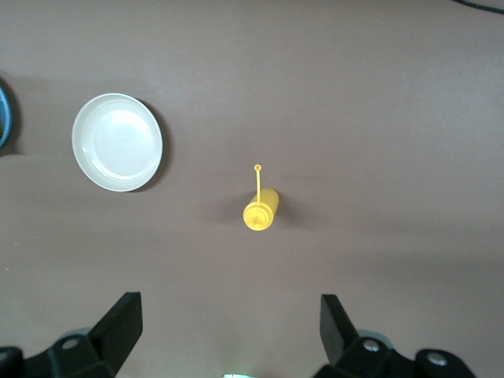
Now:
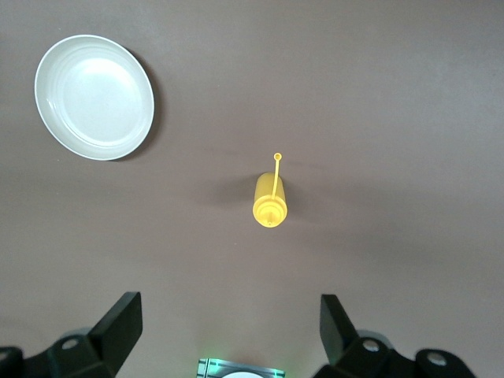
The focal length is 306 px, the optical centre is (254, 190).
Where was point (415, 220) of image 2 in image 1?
[412, 219]
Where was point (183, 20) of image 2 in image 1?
[180, 71]
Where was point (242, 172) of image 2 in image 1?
[242, 190]
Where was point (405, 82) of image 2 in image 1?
[376, 92]
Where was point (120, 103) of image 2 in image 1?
[136, 143]
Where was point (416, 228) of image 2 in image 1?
[415, 227]
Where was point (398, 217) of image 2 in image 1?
[394, 218]
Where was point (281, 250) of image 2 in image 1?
[286, 260]
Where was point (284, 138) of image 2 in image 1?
[275, 156]
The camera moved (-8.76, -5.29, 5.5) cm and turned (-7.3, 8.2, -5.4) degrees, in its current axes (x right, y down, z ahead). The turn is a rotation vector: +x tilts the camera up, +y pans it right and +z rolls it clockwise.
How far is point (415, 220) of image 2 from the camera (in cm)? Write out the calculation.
Match in image 1: (412, 219)
Lens distortion: small
Corrected for the turn = (412, 219) rotated by (7.3, -8.2, 5.4) degrees = (358, 191)
Parallax in x = 358 - 415 = -57 px
Pixels from centre = 358 - 254 = 104 px
Depth = (focal length · move right - pixels from centre · move ahead) / parallax = (306 · (-8.76) - 104 · 5.5) / (-57) = (-2680.56 - 572) / (-57) = -3252.56 / (-57) = 57.1 cm
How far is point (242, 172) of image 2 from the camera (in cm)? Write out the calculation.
Match in image 1: (242, 190)
Lens distortion: small
Corrected for the turn = (242, 190) rotated by (7.3, -8.2, 5.4) degrees = (199, 147)
Parallax in x = 199 - 242 = -43 px
Pixels from centre = 199 - 254 = -55 px
Depth = (focal length · move right - pixels from centre · move ahead) / parallax = (306 · (-8.76) - (-55) · 5.5) / (-43) = (-2680.56 - (-302.5)) / (-43) = -2378.06 / (-43) = 55.3 cm
